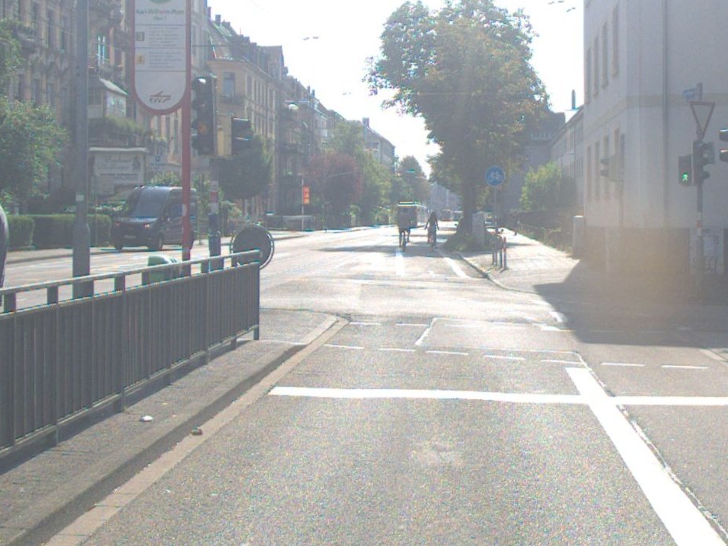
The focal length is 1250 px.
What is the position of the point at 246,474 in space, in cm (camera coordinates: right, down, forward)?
(-70, 116, 772)

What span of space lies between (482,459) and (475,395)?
288 centimetres

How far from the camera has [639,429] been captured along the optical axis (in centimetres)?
937

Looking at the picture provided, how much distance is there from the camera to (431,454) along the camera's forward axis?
27.6ft

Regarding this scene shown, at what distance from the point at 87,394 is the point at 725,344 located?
404 inches

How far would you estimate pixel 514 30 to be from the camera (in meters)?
69.3

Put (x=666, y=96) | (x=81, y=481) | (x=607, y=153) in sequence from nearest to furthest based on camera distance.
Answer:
1. (x=81, y=481)
2. (x=666, y=96)
3. (x=607, y=153)

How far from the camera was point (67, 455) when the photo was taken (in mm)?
7729

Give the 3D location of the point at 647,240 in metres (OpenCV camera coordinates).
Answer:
(6.83, -0.74, 29.73)

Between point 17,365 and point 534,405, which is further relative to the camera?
point 534,405

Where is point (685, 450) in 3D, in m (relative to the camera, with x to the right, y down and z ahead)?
(2.25, 1.19, 8.68)

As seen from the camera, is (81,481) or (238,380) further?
(238,380)

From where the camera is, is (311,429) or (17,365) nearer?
(17,365)

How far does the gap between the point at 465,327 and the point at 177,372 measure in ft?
25.5

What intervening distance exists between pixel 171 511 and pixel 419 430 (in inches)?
107

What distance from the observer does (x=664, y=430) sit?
370 inches

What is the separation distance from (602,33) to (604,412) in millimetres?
26538

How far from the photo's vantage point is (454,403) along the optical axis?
1073 centimetres

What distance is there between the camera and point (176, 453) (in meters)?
8.40

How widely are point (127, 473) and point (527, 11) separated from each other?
6469 cm

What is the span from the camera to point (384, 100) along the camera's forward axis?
72187 mm

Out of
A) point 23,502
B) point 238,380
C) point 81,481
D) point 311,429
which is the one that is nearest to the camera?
point 23,502

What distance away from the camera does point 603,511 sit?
22.6 ft
